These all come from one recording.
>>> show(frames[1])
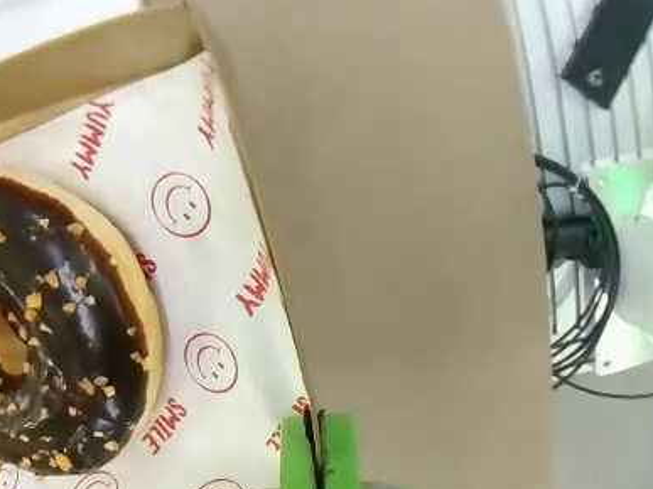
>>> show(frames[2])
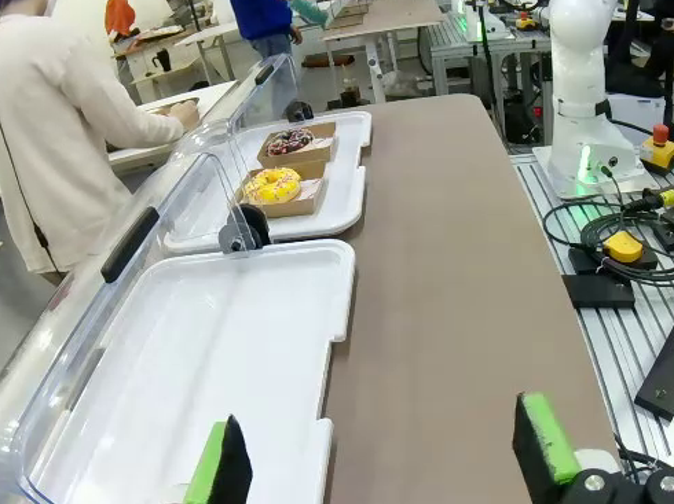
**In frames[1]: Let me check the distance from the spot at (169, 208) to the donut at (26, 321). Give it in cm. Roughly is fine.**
5

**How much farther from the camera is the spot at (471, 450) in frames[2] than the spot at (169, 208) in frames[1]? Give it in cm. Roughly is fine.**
24

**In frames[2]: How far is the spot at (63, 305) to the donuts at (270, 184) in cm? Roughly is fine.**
49

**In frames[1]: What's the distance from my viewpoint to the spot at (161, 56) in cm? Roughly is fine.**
14

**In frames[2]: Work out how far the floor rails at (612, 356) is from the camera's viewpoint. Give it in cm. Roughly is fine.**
60

